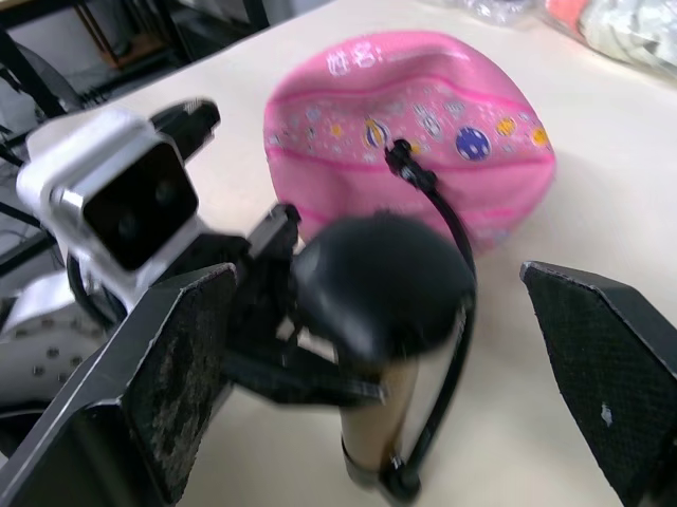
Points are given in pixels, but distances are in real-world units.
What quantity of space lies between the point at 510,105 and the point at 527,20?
0.393 meters

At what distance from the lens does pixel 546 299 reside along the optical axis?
3.53 inches

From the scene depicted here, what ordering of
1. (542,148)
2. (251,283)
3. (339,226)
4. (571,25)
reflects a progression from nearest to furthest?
(339,226) < (251,283) < (542,148) < (571,25)

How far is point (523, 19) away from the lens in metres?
0.539

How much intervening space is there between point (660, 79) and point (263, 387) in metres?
0.489

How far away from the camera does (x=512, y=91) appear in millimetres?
241

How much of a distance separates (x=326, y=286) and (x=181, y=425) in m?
0.044

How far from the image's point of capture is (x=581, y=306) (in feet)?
0.253

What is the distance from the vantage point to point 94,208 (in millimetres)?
134

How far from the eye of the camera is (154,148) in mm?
147

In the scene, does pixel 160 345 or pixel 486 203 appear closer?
pixel 160 345

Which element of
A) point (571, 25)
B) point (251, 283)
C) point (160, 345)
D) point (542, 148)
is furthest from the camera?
point (571, 25)

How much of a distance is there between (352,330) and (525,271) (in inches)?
1.69

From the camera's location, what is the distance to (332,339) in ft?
0.327

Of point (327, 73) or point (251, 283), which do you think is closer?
point (251, 283)

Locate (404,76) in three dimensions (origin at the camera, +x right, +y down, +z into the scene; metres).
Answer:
(0.041, -0.105, 0.256)

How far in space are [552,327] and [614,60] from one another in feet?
1.601

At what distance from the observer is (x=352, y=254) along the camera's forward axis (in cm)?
10.3

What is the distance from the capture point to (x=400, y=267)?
10.0cm

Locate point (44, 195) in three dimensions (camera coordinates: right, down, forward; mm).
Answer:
(-94, -16, 132)

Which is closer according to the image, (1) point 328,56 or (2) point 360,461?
(2) point 360,461

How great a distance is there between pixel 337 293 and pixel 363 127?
0.683 feet

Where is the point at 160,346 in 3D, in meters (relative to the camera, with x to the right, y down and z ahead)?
(-0.028, 0.016, 0.064)
